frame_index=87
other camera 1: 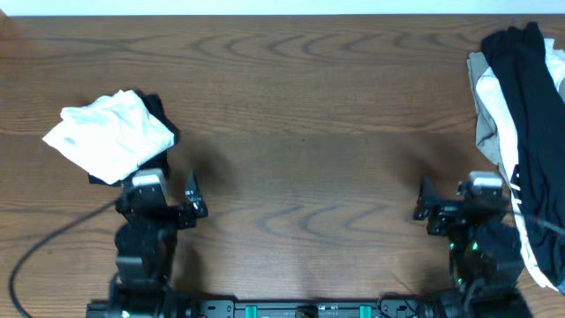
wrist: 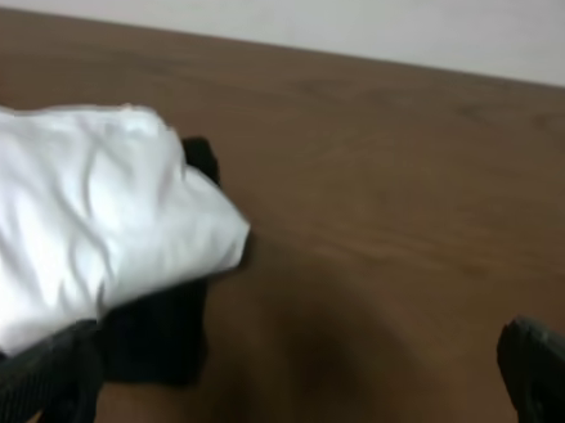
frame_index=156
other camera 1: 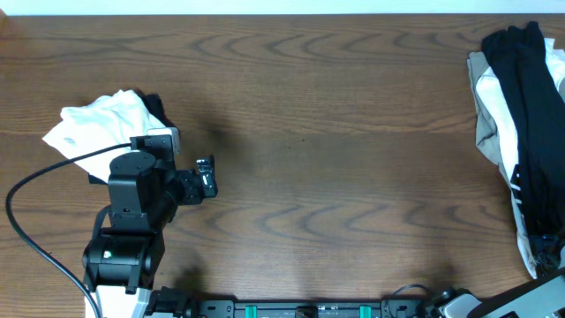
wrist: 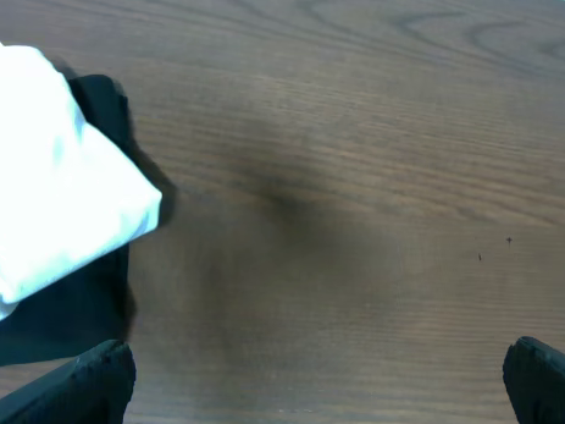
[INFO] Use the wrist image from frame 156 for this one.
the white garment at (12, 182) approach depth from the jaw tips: 13.6 centimetres
